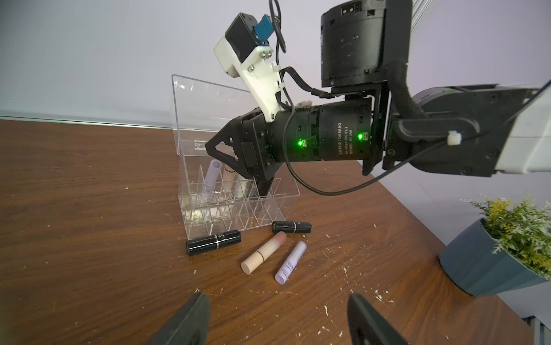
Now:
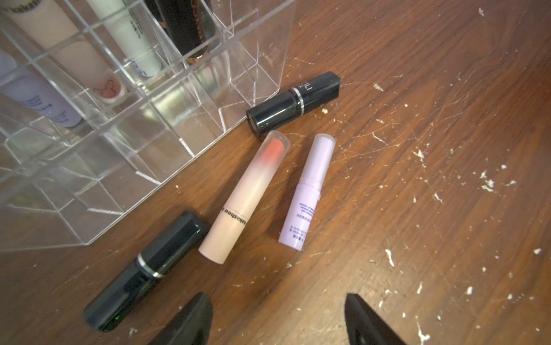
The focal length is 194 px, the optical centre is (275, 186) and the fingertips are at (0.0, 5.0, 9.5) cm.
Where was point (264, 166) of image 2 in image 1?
[276, 241]
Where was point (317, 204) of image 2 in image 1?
[294, 270]
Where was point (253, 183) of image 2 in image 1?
[270, 246]
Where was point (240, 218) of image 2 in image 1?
[262, 257]
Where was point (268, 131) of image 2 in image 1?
[280, 231]
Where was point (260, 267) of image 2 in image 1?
[263, 287]
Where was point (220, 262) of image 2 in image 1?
[248, 274]
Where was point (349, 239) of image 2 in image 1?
[307, 292]
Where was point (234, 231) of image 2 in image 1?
[259, 261]
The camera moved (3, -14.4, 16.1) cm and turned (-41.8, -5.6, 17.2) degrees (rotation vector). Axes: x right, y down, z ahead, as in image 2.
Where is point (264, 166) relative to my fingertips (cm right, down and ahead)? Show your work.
In image 1: (276, 241)
Lens distortion: small, but non-square pixels can throw off triangulation
Estimated depth: about 13.6 cm
Right of the camera = (x - centre x) * depth / focal length = (264 - 275) * 13.6 / 194 = -0.8 cm
Down from the camera = (y - centre y) * depth / focal length = (166 - 186) * 13.6 / 194 = -1.4 cm
Offset = (right, down, depth) - fingertips = (-0.8, -1.4, 13.6) - (0.0, 5.0, 9.5) = (-0.8, -6.4, 4.1) cm
Would the fingertips close on that exact spot? no
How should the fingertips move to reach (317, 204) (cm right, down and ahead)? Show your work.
In image 1: (294, 270)
Lens distortion: small, but non-square pixels can throw off triangulation
Estimated depth: about 15.4 cm
Right of the camera = (x - centre x) * depth / focal length = (317 - 275) * 15.4 / 194 = 3.3 cm
Down from the camera = (y - centre y) * depth / focal length = (204 - 186) * 15.4 / 194 = 1.4 cm
Offset = (right, down, depth) - fingertips = (3.3, 1.4, 15.4) - (0.0, 5.0, 9.5) = (3.3, -3.6, 5.9) cm
Would the fingertips close on that exact spot? no
